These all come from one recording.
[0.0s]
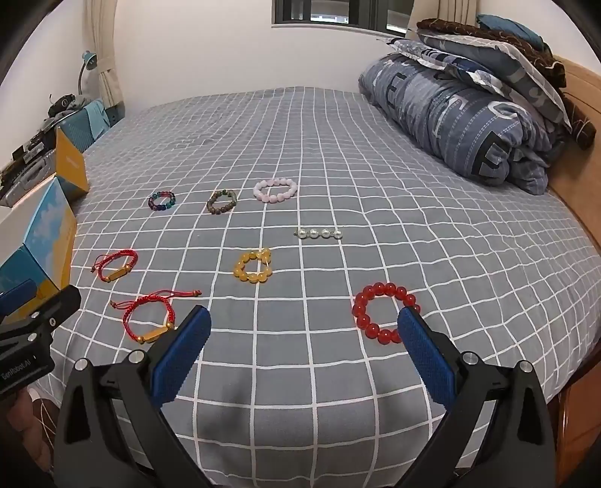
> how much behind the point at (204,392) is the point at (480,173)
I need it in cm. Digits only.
27.9
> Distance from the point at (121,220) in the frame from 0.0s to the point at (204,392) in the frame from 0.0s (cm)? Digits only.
33.7
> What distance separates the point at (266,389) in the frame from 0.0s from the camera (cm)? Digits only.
15.8
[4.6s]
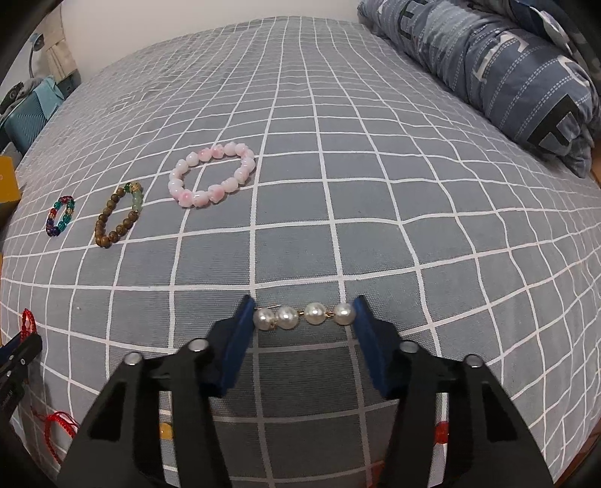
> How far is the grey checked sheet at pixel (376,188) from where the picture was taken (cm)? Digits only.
16.1
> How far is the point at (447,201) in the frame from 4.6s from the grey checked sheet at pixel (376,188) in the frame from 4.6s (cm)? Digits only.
6.0
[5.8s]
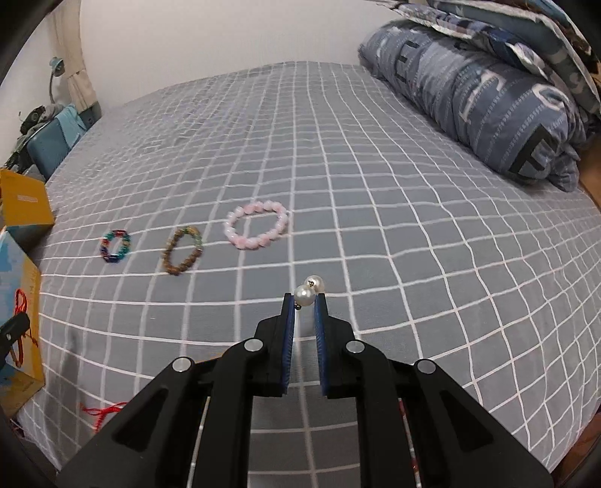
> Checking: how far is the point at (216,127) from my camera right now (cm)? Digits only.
49.3
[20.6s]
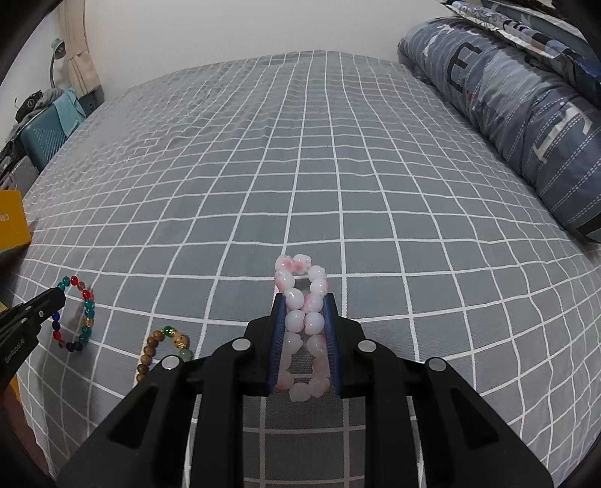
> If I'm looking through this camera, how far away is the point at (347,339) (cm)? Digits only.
7.9
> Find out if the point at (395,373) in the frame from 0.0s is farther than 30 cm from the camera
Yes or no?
No.
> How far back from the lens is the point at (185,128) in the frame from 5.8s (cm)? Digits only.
51.6
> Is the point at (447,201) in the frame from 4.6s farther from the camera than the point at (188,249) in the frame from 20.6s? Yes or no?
No.
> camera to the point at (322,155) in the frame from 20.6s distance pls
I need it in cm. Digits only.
30.1
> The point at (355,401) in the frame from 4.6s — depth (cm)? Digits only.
9.2
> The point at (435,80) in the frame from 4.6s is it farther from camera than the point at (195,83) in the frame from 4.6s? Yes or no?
Yes.
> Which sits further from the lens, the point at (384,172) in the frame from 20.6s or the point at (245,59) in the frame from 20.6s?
point at (245,59) in the frame from 20.6s
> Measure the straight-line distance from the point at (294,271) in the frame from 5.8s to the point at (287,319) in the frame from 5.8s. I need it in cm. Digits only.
11.8
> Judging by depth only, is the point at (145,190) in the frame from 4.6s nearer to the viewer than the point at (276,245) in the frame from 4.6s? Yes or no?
No.
